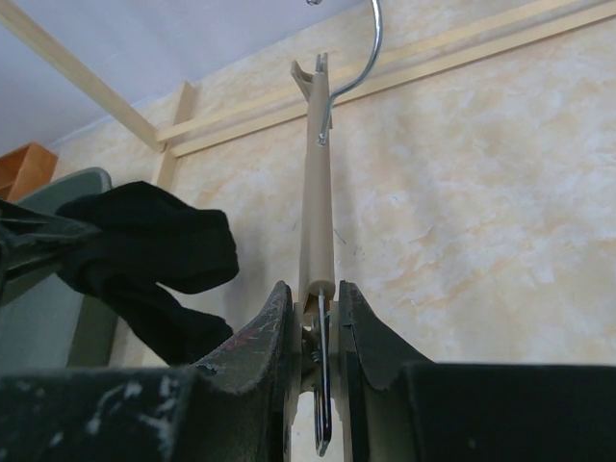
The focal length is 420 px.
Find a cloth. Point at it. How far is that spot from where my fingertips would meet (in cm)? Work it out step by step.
Where the fingertips would meet: pixel (323, 291), depth ≈ 14.9 cm
Cloth: pixel (162, 244), depth ≈ 31.1 cm
Ahead = object depth − fingertip depth = 31.1 − 14.9 = 16.2 cm
Right of the fingertips ≈ -12.5 cm
Down from the fingertips ≈ -1.2 cm
Distance = √(ahead² + right² + down²) = √(16.2² + (-12.5)² + (-1.2)²) = 20.5 cm
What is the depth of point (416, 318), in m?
0.34
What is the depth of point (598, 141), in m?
0.35
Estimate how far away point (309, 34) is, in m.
0.60
